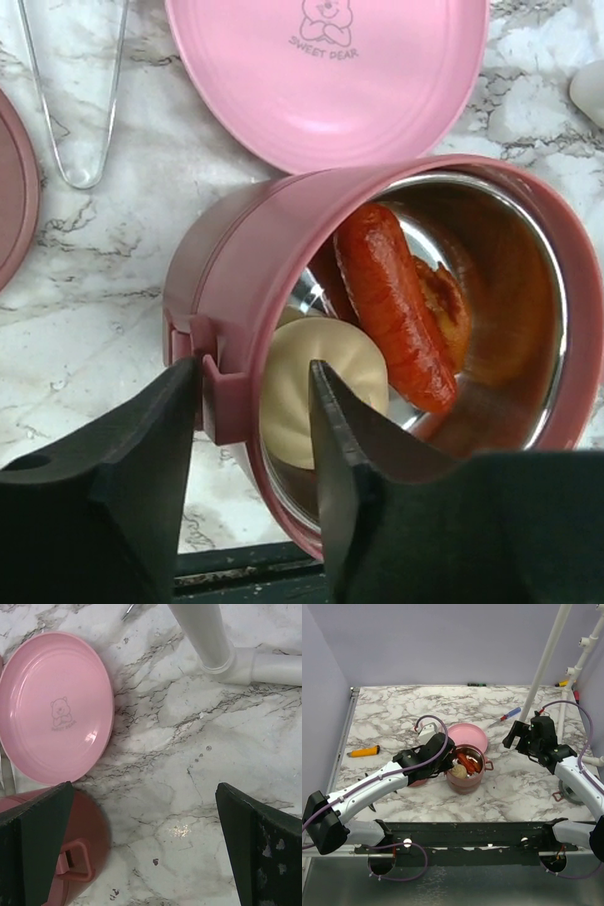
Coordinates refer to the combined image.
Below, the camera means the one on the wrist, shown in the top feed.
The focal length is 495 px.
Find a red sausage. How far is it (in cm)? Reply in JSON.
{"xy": [390, 303], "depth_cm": 18.9}
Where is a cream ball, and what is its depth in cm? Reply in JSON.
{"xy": [346, 346], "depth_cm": 18.4}
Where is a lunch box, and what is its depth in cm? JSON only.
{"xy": [233, 265], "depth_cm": 17.4}
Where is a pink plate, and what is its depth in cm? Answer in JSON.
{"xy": [327, 76], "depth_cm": 29.4}
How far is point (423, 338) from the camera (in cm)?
19.6
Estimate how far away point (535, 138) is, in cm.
36.9
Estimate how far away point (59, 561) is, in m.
0.061
